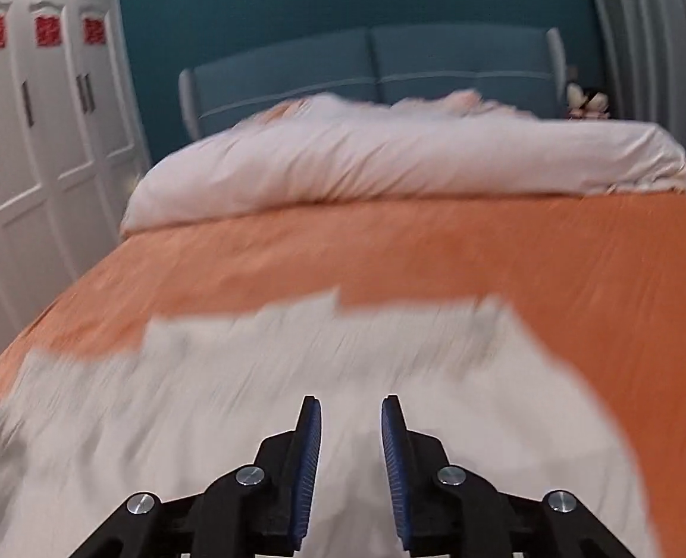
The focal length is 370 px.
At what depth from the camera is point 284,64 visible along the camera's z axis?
1.48m

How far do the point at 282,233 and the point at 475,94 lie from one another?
1.00 meters

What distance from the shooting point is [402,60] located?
1422mm

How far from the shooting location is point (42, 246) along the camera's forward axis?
1122 mm

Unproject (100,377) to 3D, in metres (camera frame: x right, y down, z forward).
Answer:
(-0.281, 0.107, 0.340)

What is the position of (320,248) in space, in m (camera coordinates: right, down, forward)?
(-0.039, -0.053, 0.622)

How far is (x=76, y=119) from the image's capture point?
127.9cm

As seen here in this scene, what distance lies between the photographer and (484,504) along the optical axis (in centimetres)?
6.2

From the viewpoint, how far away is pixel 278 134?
86.2 cm

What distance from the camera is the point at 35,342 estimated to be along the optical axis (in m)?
0.49

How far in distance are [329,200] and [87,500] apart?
780 mm

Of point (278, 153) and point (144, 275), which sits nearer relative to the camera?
point (144, 275)

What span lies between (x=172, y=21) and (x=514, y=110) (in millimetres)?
1789

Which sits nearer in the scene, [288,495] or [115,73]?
[288,495]

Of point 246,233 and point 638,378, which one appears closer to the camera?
point 638,378

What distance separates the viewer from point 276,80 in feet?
4.93

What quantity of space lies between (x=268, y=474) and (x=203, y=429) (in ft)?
0.67
